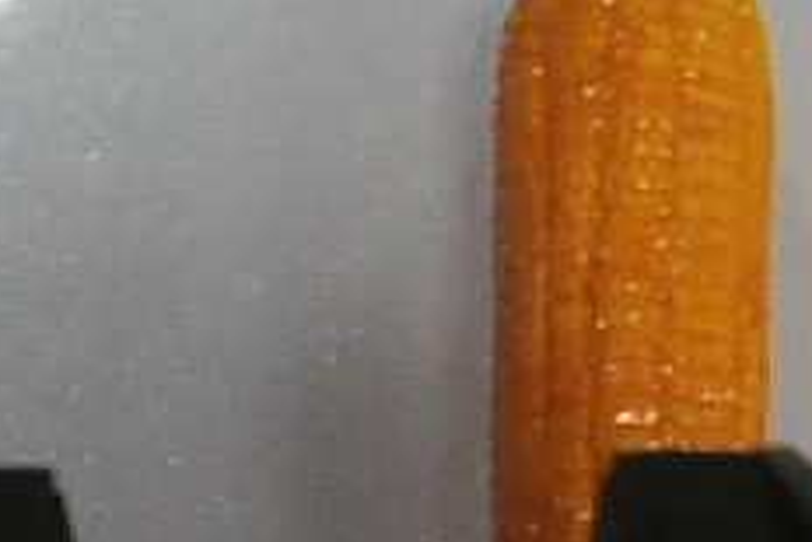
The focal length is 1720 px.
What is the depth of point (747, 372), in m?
0.248
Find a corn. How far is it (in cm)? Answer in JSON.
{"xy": [631, 82], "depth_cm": 26.0}
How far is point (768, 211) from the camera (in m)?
0.262
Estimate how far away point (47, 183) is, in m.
0.307
